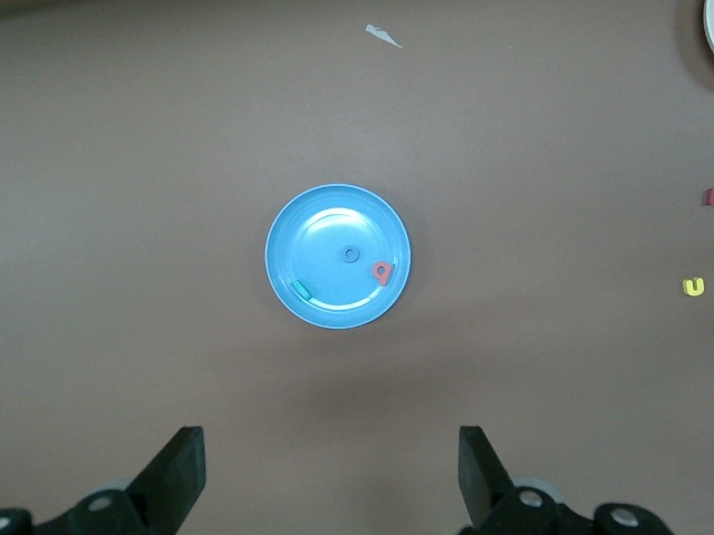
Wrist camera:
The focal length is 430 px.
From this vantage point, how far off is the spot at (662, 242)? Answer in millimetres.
About 597 mm from the camera.

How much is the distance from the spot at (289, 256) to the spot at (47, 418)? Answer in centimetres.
About 44.4 cm, straight-line.

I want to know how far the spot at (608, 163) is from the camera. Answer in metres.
Roughly 0.588 m.

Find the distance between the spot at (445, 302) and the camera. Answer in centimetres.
That's 61.2 cm.

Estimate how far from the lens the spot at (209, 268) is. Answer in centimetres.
61.4 cm or so.

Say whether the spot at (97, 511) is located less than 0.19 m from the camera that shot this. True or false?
true

